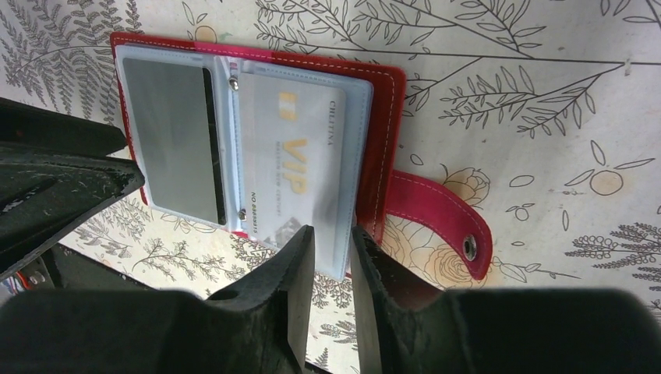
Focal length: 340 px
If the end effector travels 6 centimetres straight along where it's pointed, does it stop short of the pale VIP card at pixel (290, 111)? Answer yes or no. No
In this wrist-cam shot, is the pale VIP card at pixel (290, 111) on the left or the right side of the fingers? Left
